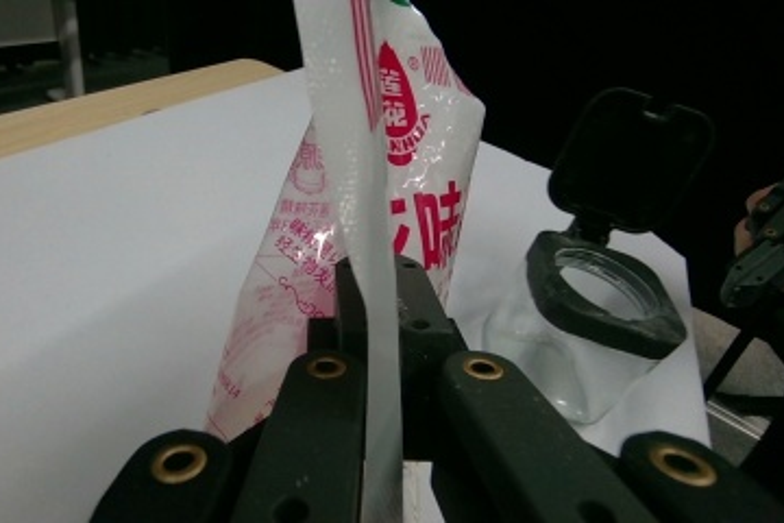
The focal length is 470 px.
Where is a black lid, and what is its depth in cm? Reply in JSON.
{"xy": [639, 147], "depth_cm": 26.4}
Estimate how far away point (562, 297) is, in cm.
23.1
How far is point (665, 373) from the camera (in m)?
0.331
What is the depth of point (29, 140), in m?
0.405
